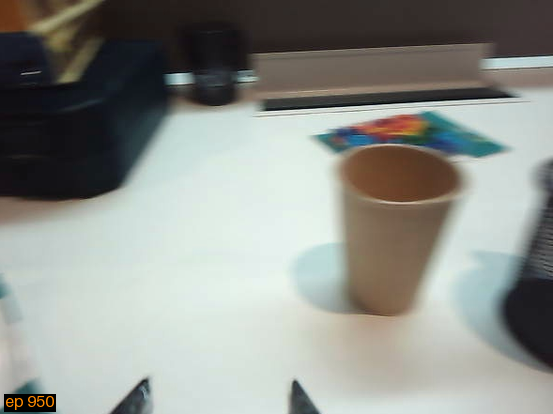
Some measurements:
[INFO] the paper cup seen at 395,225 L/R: right
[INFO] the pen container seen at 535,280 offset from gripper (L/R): right: 16 centimetres
